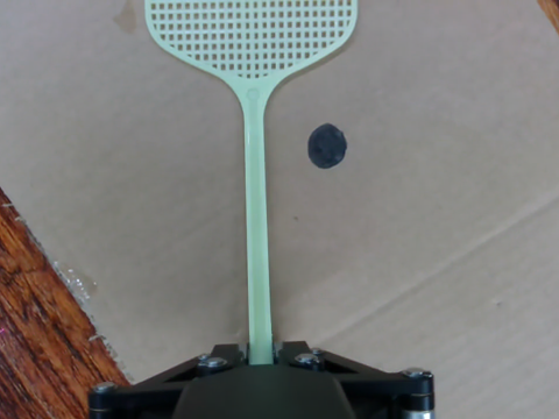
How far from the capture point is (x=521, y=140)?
0.279 m

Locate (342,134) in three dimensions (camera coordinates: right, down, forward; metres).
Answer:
(0.033, -0.039, 0.275)

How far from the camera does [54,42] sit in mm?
270

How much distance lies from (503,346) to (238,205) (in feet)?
0.519

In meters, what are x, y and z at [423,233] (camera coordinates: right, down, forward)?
(0.075, 0.013, 0.278)

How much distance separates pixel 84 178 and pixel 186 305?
85 mm

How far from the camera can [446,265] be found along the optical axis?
279 millimetres

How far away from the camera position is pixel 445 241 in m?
0.278

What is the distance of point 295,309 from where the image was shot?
0.278 meters

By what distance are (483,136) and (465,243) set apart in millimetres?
57

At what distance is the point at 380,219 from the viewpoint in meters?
0.277

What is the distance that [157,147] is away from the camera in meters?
0.273

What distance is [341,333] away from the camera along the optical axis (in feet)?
0.914

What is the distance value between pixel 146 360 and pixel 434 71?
8.42 inches

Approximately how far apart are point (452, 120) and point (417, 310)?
0.331ft

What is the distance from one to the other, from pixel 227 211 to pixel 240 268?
3.1 cm

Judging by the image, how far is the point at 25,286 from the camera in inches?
10.93

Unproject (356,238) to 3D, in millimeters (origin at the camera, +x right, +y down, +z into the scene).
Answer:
(41, 15, 277)
